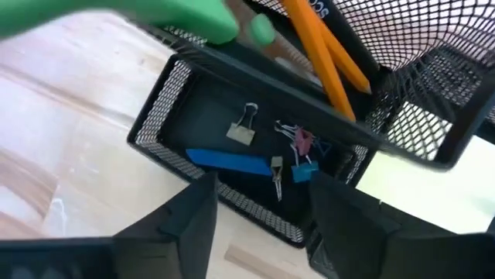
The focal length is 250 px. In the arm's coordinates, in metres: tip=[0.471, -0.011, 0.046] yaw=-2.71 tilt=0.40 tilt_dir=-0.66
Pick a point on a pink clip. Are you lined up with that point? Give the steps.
Pink clip: at (303, 139)
Spot straight below the gripper: (277, 170)
Error right in the image ≈ 0.015 m
Error up in the image ≈ 0.017 m
Image right, in the arm's axes = (cos(yaw), sin(yaw)) = (cos(-2.71), sin(-2.71)) = (-0.908, -0.418)
Image up, in the arm's axes = (-sin(yaw), cos(yaw)) = (0.418, -0.908)
Move = error right × image right + error up × image up = 0.015 × (-0.908, -0.418) + 0.017 × (0.418, -0.908) = (-0.007, -0.022) m
New position = tip + move = (0.471, -0.011) + (-0.007, -0.022) = (0.464, -0.033) m
Distance to move = √((-0.007)² + (-0.022)²) = 0.023 m
Lined up (within 0.02 m)? 0.023 ≥ 0.02, so no
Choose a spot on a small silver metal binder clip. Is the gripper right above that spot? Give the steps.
Small silver metal binder clip: at (241, 134)
Spot straight below the gripper: (277, 170)
Error right in the image ≈ -0.021 m
Error up in the image ≈ 0.021 m
Image right, in the arm's axes = (cos(yaw), sin(yaw)) = (cos(-2.71), sin(-2.71)) = (-0.908, -0.418)
Image up, in the arm's axes = (-sin(yaw), cos(yaw)) = (0.418, -0.908)
Move = error right × image right + error up × image up = -0.021 × (-0.908, -0.418) + 0.021 × (0.418, -0.908) = (0.028, -0.010) m
New position = tip + move = (0.471, -0.011) + (0.028, -0.010) = (0.499, -0.021) m
Distance to move = √(0.028² + (-0.010)²) = 0.030 m
Lined up (within 0.02 m)? 0.030 ≥ 0.02, so no
